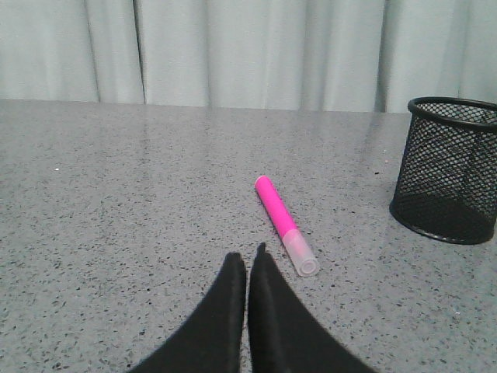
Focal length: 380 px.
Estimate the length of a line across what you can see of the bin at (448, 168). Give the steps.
True size ≈ 12.5 cm
Opposite edges: (439, 239), (459, 99)
Size in the image = √((459 − 439)² + (239 − 99)²) = 141 px
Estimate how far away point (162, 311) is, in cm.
21.8
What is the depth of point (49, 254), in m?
0.261
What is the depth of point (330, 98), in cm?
66.9
